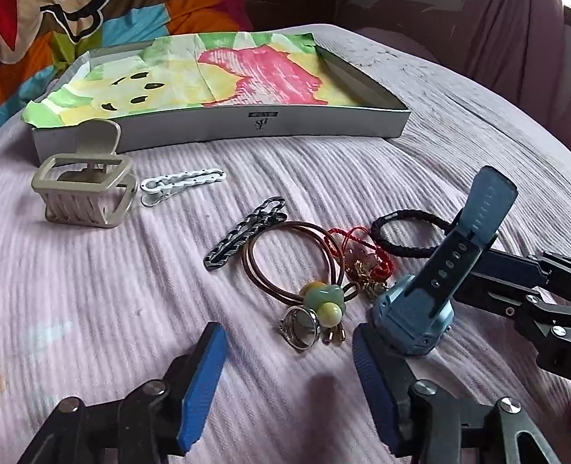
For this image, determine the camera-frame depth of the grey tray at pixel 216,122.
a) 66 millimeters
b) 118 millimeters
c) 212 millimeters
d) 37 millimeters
c)
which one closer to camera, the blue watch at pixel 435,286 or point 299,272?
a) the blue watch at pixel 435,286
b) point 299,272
a)
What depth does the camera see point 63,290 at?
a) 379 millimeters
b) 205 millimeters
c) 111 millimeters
c)
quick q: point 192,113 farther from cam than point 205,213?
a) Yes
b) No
a)
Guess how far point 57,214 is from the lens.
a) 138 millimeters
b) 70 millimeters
a)
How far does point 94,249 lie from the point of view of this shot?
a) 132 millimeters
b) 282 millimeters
a)
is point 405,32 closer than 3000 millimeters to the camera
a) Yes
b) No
a)
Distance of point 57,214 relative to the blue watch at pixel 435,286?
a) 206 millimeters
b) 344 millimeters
a)
